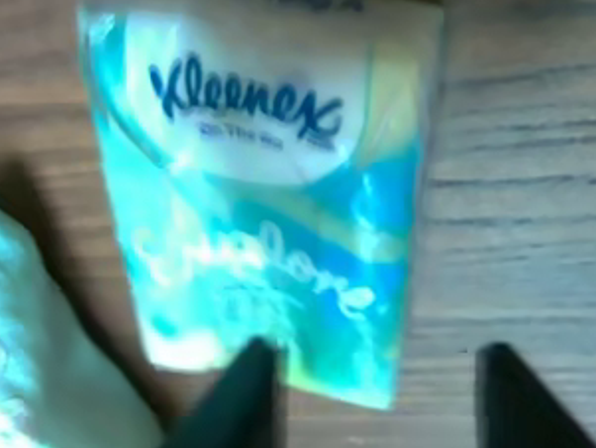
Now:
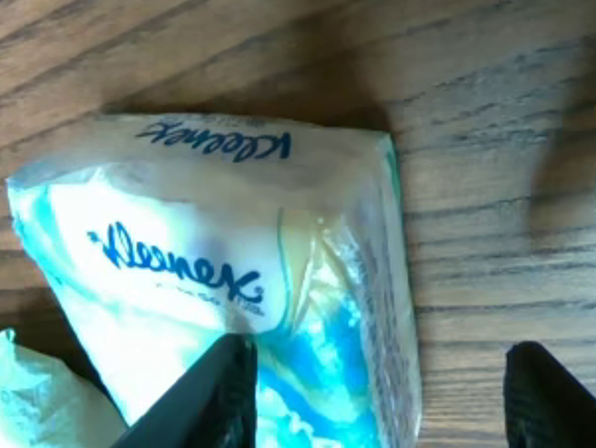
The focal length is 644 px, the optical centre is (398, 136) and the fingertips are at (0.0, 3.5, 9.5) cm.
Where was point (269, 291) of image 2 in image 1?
[347, 123]
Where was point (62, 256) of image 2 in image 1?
[120, 91]
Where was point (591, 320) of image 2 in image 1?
[592, 195]
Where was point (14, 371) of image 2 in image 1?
out of view
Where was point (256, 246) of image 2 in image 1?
[343, 79]
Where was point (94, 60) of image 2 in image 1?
out of view
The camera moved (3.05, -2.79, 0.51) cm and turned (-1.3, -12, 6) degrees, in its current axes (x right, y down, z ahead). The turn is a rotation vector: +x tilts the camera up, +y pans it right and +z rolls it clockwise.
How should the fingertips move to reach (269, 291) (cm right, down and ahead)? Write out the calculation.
In image 1: (347, 123)
Lens distortion: small
With the camera's turn undone = (347, 123) rotated by (1.3, 12, -6) degrees = (480, 107)
Shift in x = 480 - 269 = 211 px
Pixels from centre = 480 - 398 = 82 px
Depth = (focal length · move right - pixels from centre · move ahead) / shift = (644 · 3.05 - 82 · 0.51) / 211 = (1964.2 - 41.82) / 211 = 1922.38 / 211 = 9.1 cm
Right of the camera = (x - centre x) · depth / focal length = (269 - 398) · 9.1 / 644 = -1.8 cm
Down from the camera = (y - centre y) · depth / focal length = (291 - 136) · 9.1 / 644 = 2.2 cm
From the fingertips = (right, down, depth) - fingertips = (-1.8, 2.2, 9.1) - (0.0, 3.5, 9.5) = (-1.8, -1.3, -0.4) cm
If I closed now, would that point be between the fingertips? maybe
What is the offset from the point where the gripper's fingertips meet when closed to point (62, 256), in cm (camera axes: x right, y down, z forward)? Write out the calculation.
In image 1: (120, 91)
Lens distortion: small
With the camera's turn undone = (120, 91) rotated by (1.3, 12, -6) degrees = (265, 100)
Shift in x = 265 - 62 = 203 px
Pixels from centre = 265 - 398 = -133 px
Depth = (focal length · move right - pixels from centre · move ahead) / shift = (644 · 3.05 - (-133) · 0.51) / 203 = (1964.2 - (-67.83)) / 203 = 2032.03 / 203 = 10.0 cm
Right of the camera = (x - centre x) · depth / focal length = (62 - 398) · 10.0 / 644 = -5.2 cm
Down from the camera = (y - centre y) · depth / focal length = (256 - 136) · 10.0 / 644 = 1.9 cm
From the fingertips = (right, down, depth) - fingertips = (-5.2, 1.9, 10.0) - (0.0, 3.5, 9.5) = (-5.2, -1.6, 0.5) cm
If I closed now, would that point be between the fingertips? no
